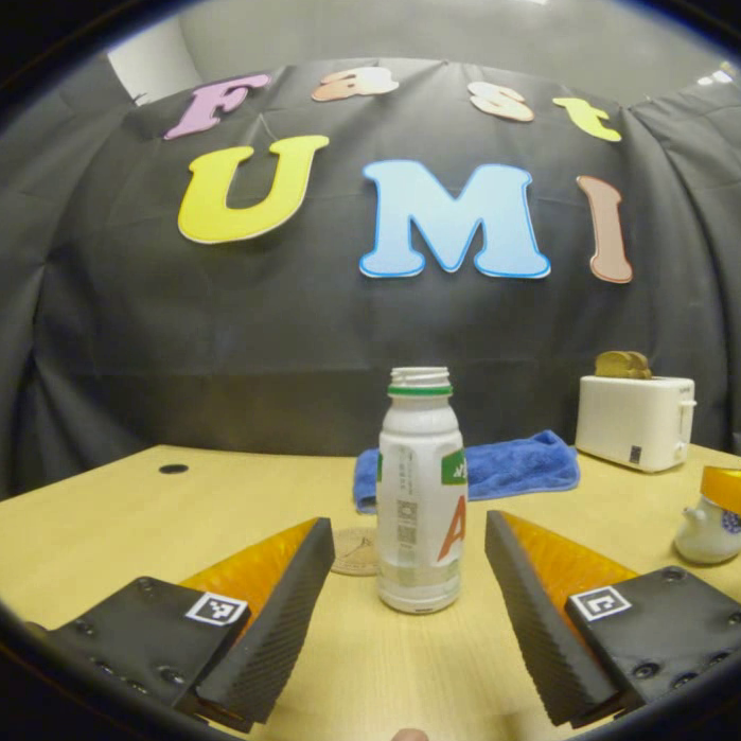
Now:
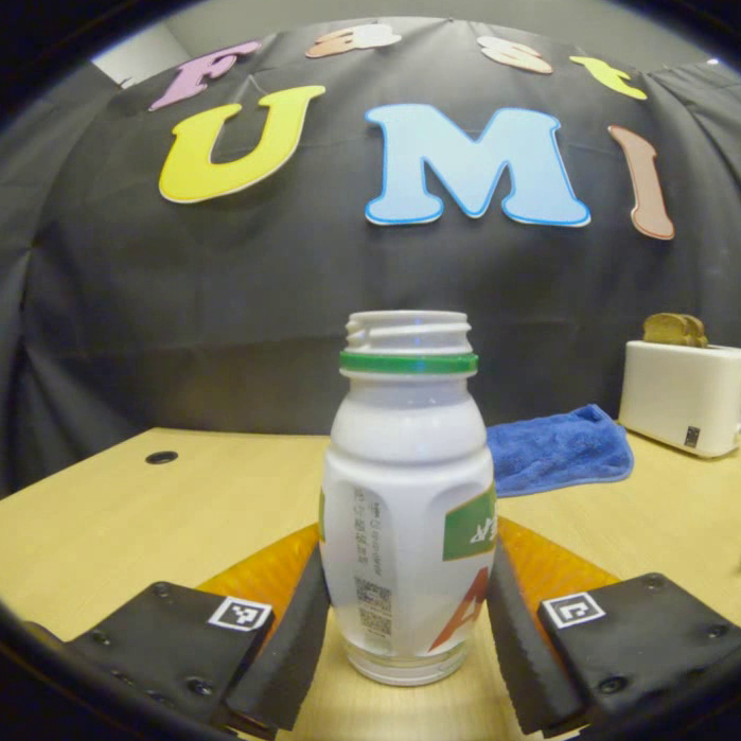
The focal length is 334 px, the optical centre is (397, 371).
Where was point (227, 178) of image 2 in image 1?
[241, 224]
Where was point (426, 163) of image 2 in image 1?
[412, 221]
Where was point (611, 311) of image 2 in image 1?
[567, 350]
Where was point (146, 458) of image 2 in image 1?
[158, 469]
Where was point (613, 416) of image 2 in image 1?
[567, 438]
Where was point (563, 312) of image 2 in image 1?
[524, 351]
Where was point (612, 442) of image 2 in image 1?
[562, 459]
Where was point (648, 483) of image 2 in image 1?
[593, 492]
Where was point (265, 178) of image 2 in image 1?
[275, 228]
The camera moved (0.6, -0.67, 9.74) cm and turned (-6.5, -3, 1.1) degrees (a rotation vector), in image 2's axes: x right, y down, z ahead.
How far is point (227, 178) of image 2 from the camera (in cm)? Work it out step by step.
Same point in image 1: (241, 224)
Lens distortion: too large to triangulate
Depth by eye: about 45.0 cm
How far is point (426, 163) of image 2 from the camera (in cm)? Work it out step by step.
Same point in image 1: (412, 221)
Lens distortion: too large to triangulate
Depth by eye: about 43.9 cm
